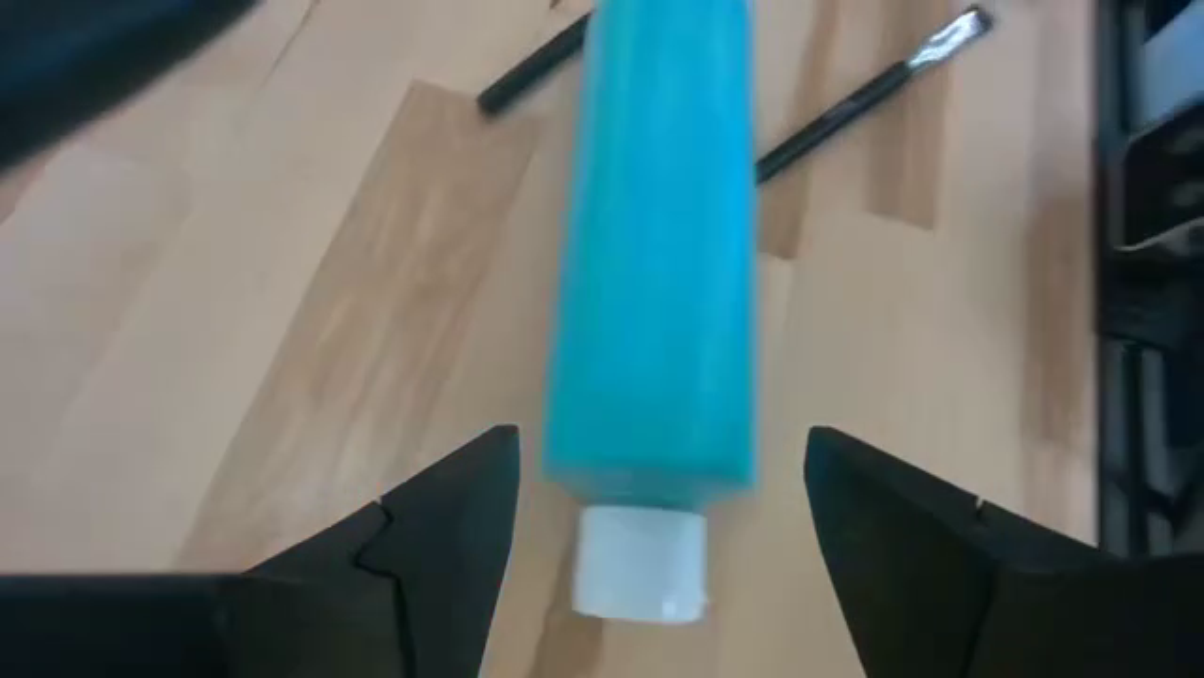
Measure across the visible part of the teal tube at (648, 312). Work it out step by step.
Real span ≈ 4.6 cm
Edges: (557, 312), (757, 312)
Span in the image = 757 − 557 = 200 px
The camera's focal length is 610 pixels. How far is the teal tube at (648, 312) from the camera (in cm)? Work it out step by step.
Depth = focal length × real span ÷ span in the image = 610 × 4.6 ÷ 200 = 14.0 cm
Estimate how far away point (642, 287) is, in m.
0.133
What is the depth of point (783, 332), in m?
0.182
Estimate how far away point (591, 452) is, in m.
0.121
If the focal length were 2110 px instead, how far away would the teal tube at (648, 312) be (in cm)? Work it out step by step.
Depth = focal length × real span ÷ span in the image = 2110 × 4.6 ÷ 200 = 48.5 cm
